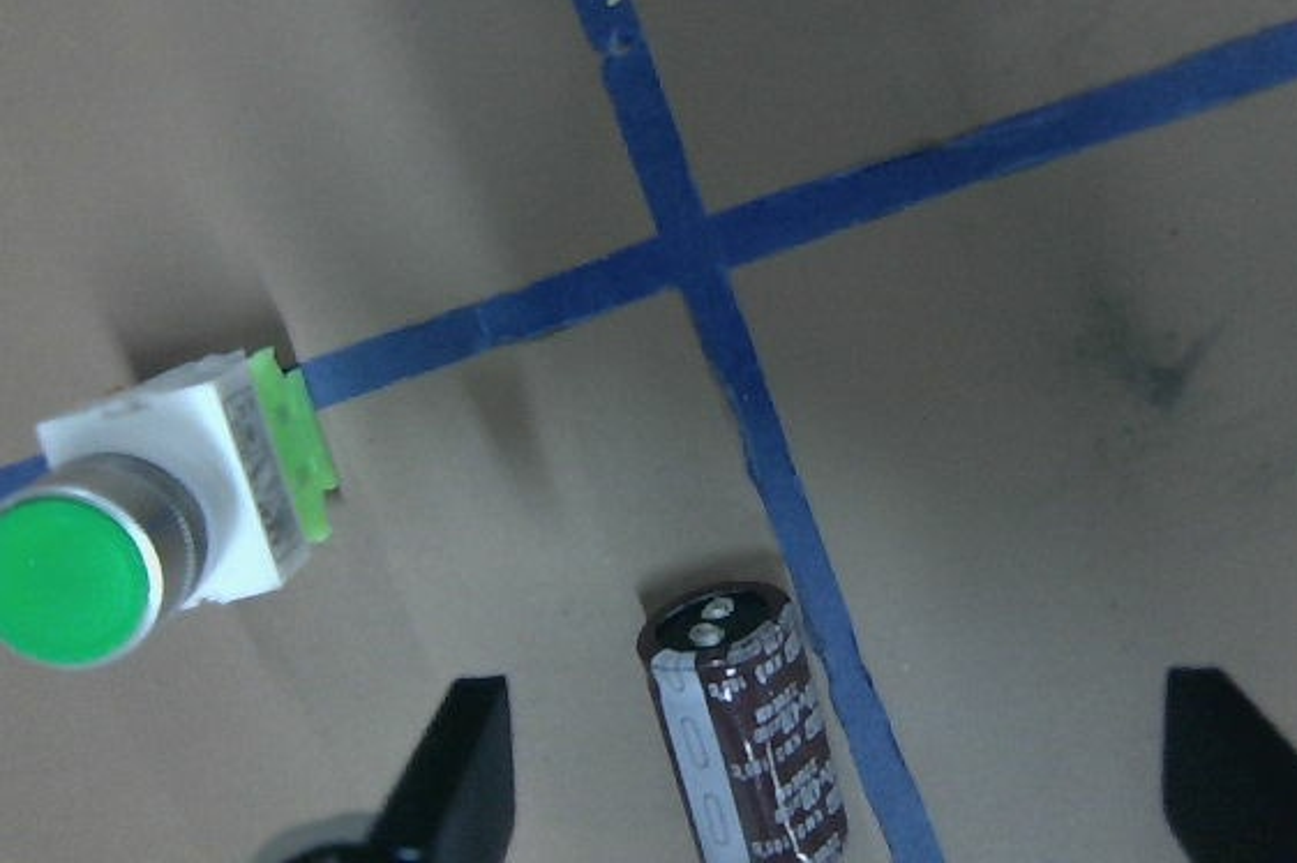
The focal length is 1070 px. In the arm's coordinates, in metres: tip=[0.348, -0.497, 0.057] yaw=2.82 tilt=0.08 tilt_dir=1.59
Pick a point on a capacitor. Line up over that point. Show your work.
Capacitor: at (735, 695)
Where the gripper would land: (799, 552)
Gap right in the image ≈ -0.013 m
Gap up in the image ≈ -0.014 m
Image right, in the arm's axes = (cos(yaw), sin(yaw)) = (cos(2.82), sin(2.82)) = (-0.949, 0.316)
Image up, in the arm's axes = (-sin(yaw), cos(yaw)) = (-0.316, -0.949)
Move = gap right * image right + gap up * image up = -0.013 * (-0.949, 0.316) + (-0.014) * (-0.316, -0.949) = (0.017, 0.009) m
New position = tip + move = (0.348, -0.497) + (0.017, 0.009) = (0.365, -0.488) m
Distance to move = sqrt(0.017^2 + 0.009^2) = 0.019 m
Lined up already (within 0.02 m)? 0.019 < 0.02, so yes
